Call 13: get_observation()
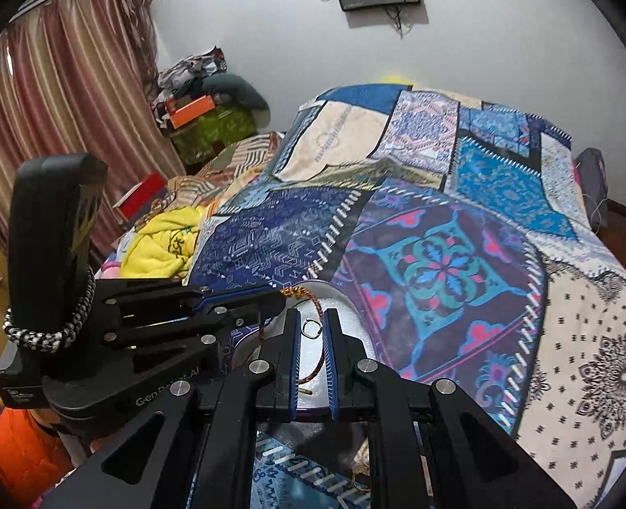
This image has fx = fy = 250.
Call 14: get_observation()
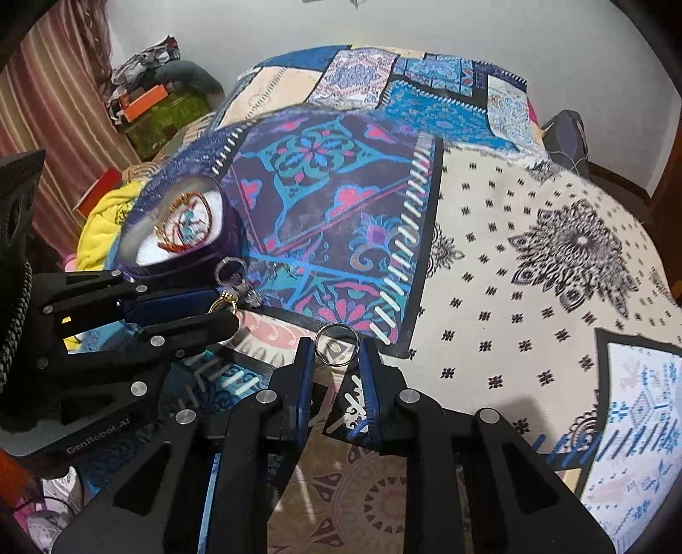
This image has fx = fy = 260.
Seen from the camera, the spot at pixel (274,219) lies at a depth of 19 centimetres.
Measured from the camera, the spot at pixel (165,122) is 111 centimetres away.
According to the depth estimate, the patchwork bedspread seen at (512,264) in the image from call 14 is 14 centimetres from the camera.
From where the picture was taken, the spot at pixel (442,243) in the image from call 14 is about 16 centimetres away.
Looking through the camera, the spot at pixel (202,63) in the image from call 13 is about 116 centimetres away.
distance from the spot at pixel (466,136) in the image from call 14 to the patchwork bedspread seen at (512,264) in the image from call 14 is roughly 33 centimetres
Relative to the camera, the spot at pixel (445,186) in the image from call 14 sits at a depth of 17 centimetres.
